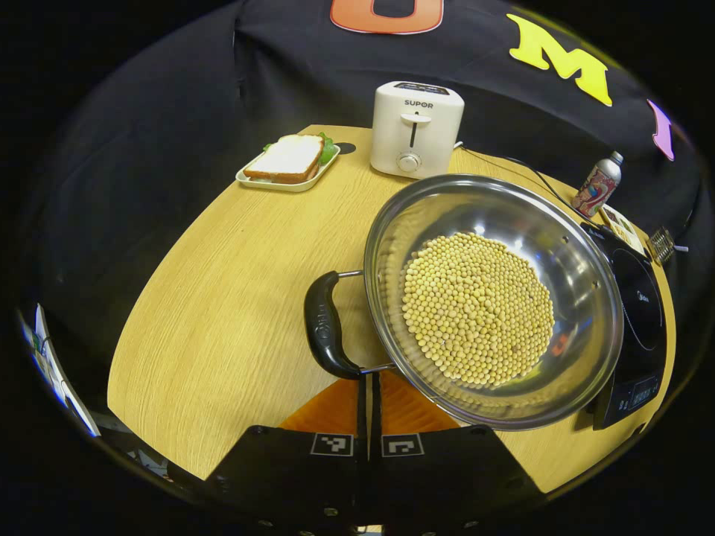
sensor-to-round wooden counter located at x=221, y=313 distance: 19.7 cm
camera-to-shiny steel pot located at x=575, y=275 distance: 18.6 cm
the white toaster located at x=416, y=128/the surface at x=464, y=145 farther from lens: the surface at x=464, y=145
the sandwich located at x=288, y=160 depth (from camera): 29.9 cm
the surface at x=409, y=239 camera distance: 22.4 cm
depth reading for the surface at x=376, y=284: 14.5 cm
depth at the surface at x=343, y=401: 10.0 cm
the shiny steel pot located at x=575, y=275 → the surface at x=299, y=97 length: 71.6 cm
